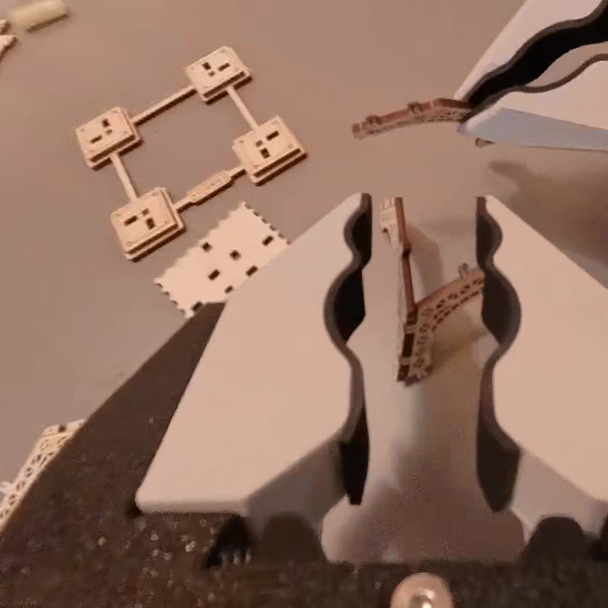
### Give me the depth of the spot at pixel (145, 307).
Somewhere near 22.4 cm.

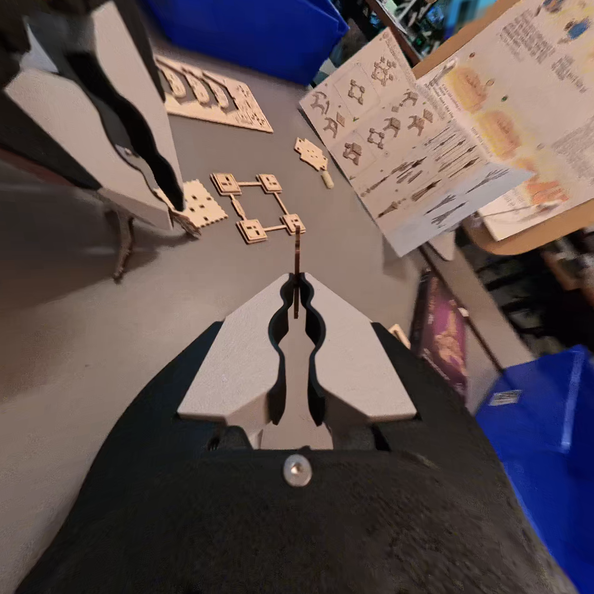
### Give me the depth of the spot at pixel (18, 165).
Somewhere near 10.3 cm.

